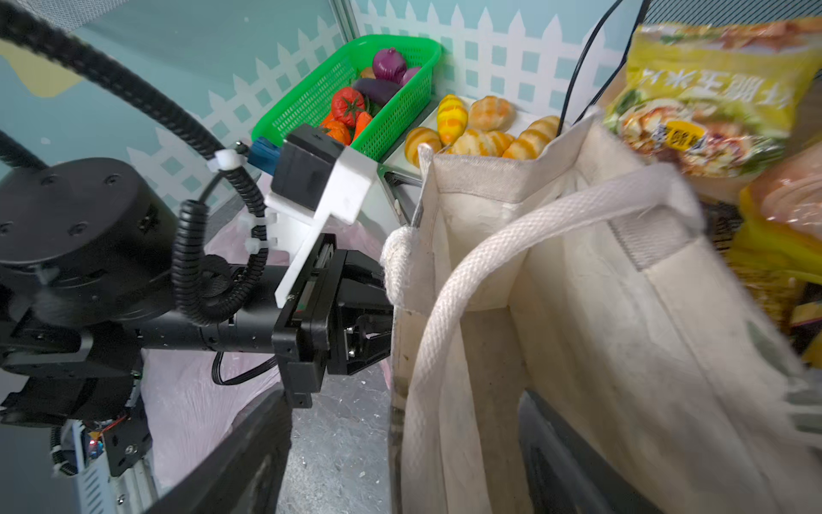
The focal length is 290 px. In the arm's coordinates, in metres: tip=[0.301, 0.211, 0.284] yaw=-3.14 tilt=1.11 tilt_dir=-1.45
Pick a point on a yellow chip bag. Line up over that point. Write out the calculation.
Yellow chip bag: pixel (703, 109)
Going straight down, the gripper lands at: (405, 414)
Gap right in the image: about 0.212 m
Gap up in the image: about 0.182 m
Image right, in the arm's axes = (cos(yaw), sin(yaw)) = (cos(-3.14), sin(-3.14)) = (-1.000, -0.002)
Image up, in the arm's axes = (-sin(yaw), cos(yaw)) = (0.002, -1.000)
Move = gap right * image right + gap up * image up = 0.212 * (-1.000, -0.002) + 0.182 * (0.002, -1.000) = (-0.212, -0.182) m
Target = tip + move = (0.301, 0.211) + (-0.212, -0.182) = (0.089, 0.029) m
Distance to move = sqrt((-0.212)^2 + (-0.182)^2) = 0.279 m
Lined up already (within 0.02 m)? 0.279 >= 0.02, so no
